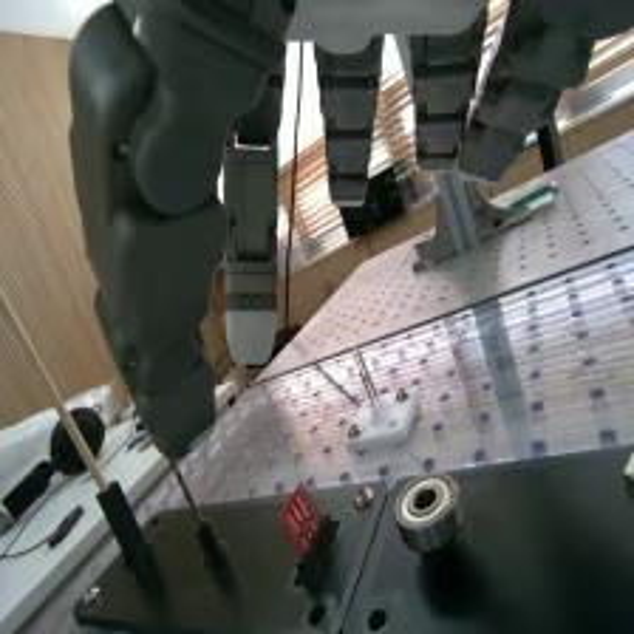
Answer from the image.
Give me the width of the metal cylinder, please. Answer in cm. Don't use digits.

Two centimetres.

Determine whether the metal cylinder or the small red pcb board is closer to the camera.

The metal cylinder.

dist the small red pcb board at (301,519) to the metal cylinder at (428,510)? Answer in cm. Don't use digits.

Six centimetres.

